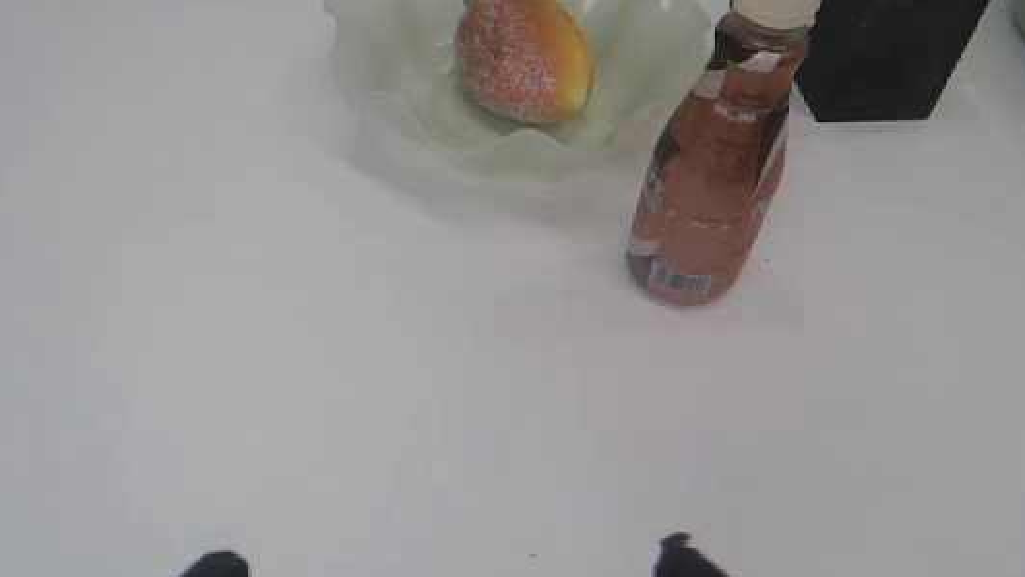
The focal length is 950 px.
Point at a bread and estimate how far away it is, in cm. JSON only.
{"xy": [524, 49], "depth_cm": 50.3}
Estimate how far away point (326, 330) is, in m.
0.445
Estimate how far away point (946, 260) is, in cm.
49.7
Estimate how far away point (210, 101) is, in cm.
54.7
